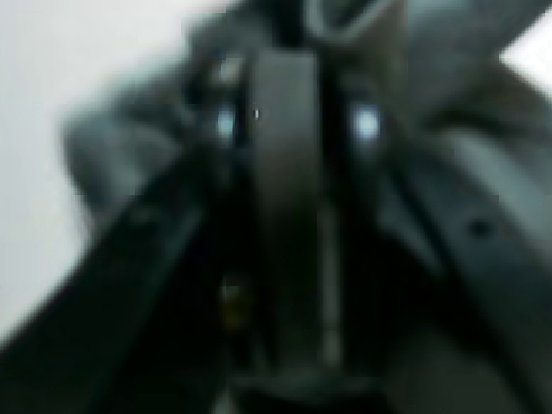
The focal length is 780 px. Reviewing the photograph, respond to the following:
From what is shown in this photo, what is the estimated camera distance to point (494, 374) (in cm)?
6.9

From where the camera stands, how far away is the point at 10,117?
34.2 centimetres

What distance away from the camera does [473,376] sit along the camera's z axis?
7.4 centimetres

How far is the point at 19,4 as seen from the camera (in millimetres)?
354

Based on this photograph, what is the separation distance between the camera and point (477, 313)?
7.2 cm

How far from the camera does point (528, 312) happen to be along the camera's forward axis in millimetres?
70

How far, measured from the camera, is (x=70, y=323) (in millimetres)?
73

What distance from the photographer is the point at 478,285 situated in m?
0.074
